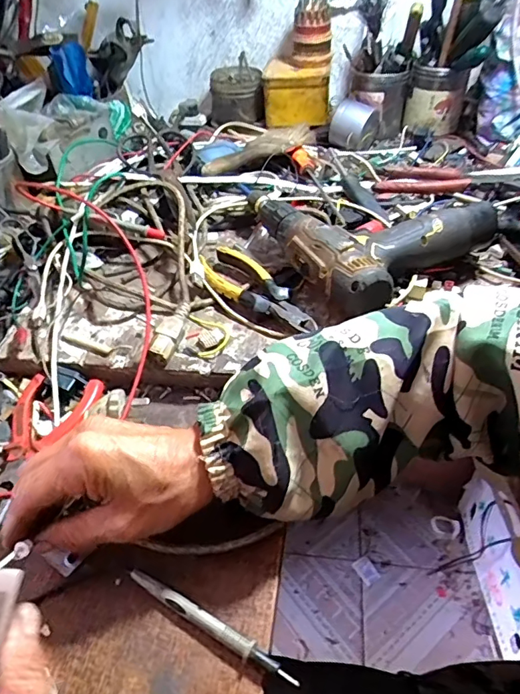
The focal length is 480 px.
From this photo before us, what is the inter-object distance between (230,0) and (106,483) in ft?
2.646

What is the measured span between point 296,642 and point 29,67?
113.5 centimetres

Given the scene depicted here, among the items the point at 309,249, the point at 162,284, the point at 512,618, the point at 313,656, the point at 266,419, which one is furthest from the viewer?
the point at 313,656

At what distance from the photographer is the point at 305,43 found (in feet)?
2.455

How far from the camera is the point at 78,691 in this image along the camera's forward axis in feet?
0.933

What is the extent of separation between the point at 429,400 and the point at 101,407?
0.255 meters

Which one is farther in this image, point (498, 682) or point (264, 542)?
point (498, 682)

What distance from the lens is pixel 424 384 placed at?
329mm

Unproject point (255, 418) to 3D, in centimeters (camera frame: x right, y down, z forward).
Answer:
(-0.3, 4.4, 29.7)

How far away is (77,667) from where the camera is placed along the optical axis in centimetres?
29.3

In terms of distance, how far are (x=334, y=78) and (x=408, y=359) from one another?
0.696 m

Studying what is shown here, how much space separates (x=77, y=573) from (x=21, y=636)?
4.12 inches

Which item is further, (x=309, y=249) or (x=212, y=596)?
(x=309, y=249)

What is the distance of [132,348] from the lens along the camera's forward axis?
445 mm

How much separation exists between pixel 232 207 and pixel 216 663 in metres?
0.452

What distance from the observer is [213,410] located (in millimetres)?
327

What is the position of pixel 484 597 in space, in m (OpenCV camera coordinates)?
(0.473, 0.527, 1.020)

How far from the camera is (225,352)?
43.6cm

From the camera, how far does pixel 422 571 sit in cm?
107.9

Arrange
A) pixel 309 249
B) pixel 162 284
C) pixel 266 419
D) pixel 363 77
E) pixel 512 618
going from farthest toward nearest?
pixel 512 618 > pixel 363 77 > pixel 162 284 > pixel 309 249 > pixel 266 419

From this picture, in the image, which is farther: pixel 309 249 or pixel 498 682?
pixel 498 682

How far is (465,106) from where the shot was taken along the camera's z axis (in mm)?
739

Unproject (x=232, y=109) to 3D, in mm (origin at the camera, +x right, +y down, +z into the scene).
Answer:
(-44, -380, 777)
